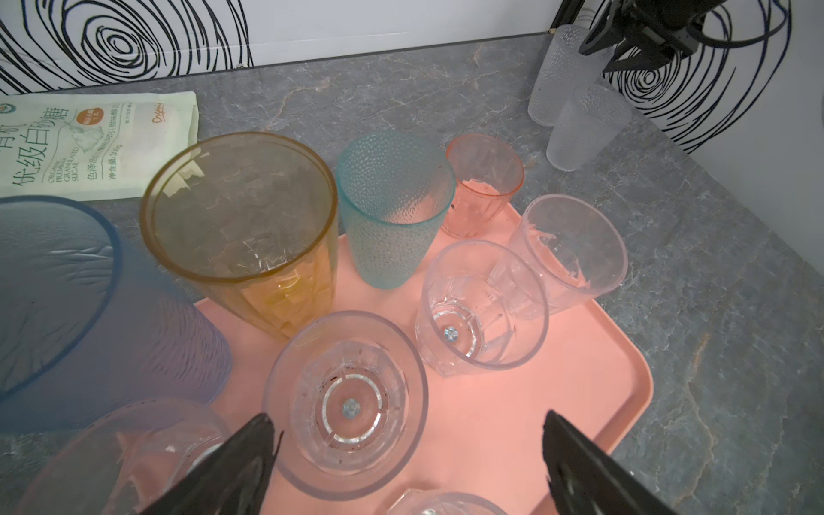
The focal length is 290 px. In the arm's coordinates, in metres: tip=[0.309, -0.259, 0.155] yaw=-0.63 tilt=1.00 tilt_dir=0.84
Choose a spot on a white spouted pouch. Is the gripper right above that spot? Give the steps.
White spouted pouch: pixel (84, 147)
Where the gripper would land: (377, 436)
Error right in the picture ≈ -0.301 m
Error up in the picture ≈ 0.237 m
Picture right, in the arm's axes = (cos(yaw), sin(yaw)) = (cos(-0.63), sin(-0.63)) = (0.808, -0.589)
Picture up, in the arm's axes = (-sin(yaw), cos(yaw)) = (0.589, 0.808)
Move = error right × picture right + error up × picture up = -0.301 × (0.808, -0.589) + 0.237 × (0.589, 0.808) = (-0.104, 0.369) m
New position = tip + move = (0.309, -0.259) + (-0.104, 0.369) = (0.205, 0.110) m
Length of the move = √((-0.104)² + 0.369²) = 0.383 m
Lined up (within 0.02 m)? 0.383 ≥ 0.02, so no
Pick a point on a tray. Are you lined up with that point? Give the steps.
Tray: pixel (588, 378)
Where the gripper would land: (377, 436)
Error right in the picture ≈ 0.193 m
Error up in the picture ≈ 0.041 m
Picture right, in the arm's axes = (cos(yaw), sin(yaw)) = (cos(-0.63), sin(-0.63)) = (0.808, -0.589)
Picture up, in the arm's axes = (-sin(yaw), cos(yaw)) = (0.589, 0.808)
Move = error right × picture right + error up × picture up = 0.193 × (0.808, -0.589) + 0.041 × (0.589, 0.808) = (0.180, -0.081) m
New position = tip + move = (0.309, -0.259) + (0.180, -0.081) = (0.489, -0.340) m
Length of the move = √(0.180² + (-0.081)²) = 0.197 m
Lined up (within 0.02 m)? 0.197 ≥ 0.02, so no
